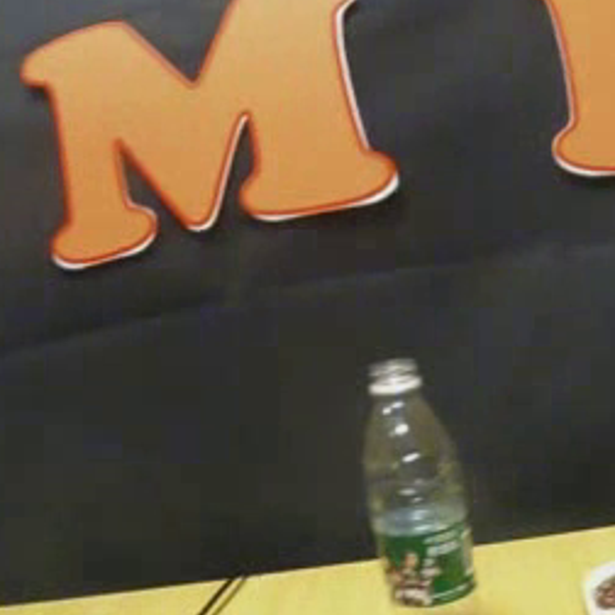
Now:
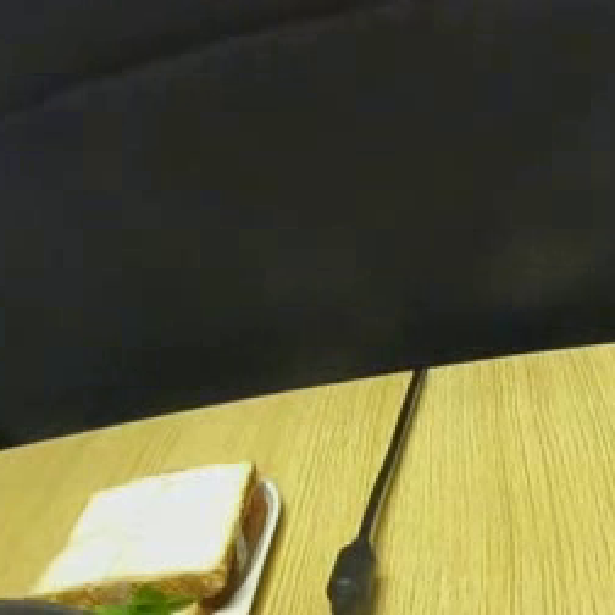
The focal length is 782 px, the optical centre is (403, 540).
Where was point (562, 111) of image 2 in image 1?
[345, 379]
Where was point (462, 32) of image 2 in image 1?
[274, 324]
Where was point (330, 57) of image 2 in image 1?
[188, 342]
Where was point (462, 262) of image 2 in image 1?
[279, 492]
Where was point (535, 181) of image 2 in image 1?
[328, 433]
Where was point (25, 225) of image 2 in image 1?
out of view
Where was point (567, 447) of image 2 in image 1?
out of view
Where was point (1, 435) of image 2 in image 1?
out of view
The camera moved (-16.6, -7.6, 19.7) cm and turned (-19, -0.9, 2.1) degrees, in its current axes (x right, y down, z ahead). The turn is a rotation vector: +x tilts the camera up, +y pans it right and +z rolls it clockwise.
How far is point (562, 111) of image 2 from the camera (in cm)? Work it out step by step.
In image 1: (345, 379)
Lens distortion: too large to triangulate
Estimated depth ≈ 45.4 cm
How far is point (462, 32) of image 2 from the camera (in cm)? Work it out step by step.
In image 1: (274, 324)
Lens distortion: too large to triangulate
Estimated depth ≈ 41.3 cm
